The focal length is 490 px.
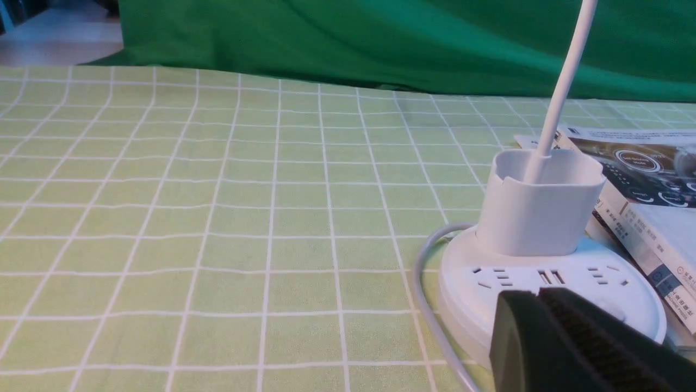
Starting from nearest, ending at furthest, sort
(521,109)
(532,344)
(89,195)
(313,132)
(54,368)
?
(532,344), (54,368), (89,195), (313,132), (521,109)

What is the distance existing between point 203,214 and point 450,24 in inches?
15.07

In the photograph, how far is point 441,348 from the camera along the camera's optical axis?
296mm

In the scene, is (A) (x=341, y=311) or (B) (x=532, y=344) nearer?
(B) (x=532, y=344)

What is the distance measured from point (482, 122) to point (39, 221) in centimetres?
44.7

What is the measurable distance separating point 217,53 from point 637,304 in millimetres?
534

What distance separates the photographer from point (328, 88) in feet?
2.045

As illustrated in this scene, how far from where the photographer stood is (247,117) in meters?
0.545

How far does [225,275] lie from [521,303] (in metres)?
0.268

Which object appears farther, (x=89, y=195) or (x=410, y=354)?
(x=89, y=195)

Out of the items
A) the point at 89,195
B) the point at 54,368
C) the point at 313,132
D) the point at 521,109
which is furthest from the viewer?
the point at 521,109

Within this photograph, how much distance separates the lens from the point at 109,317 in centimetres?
30.7

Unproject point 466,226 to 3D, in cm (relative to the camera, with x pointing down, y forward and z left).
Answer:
(1.9, 39.0, -9.2)

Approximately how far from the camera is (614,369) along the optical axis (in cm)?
8.7

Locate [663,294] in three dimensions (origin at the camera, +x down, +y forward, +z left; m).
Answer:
(0.061, 0.322, -0.205)

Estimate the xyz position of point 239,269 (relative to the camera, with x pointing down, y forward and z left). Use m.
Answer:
(0.048, 0.347, 0.078)

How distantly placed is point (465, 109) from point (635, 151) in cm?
20.1

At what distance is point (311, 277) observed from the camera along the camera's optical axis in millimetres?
345

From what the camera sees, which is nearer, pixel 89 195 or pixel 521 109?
pixel 89 195

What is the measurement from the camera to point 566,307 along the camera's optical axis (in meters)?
0.105

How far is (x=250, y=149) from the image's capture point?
19.20 inches

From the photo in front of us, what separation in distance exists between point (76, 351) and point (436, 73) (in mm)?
496

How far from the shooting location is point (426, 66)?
61.7 centimetres
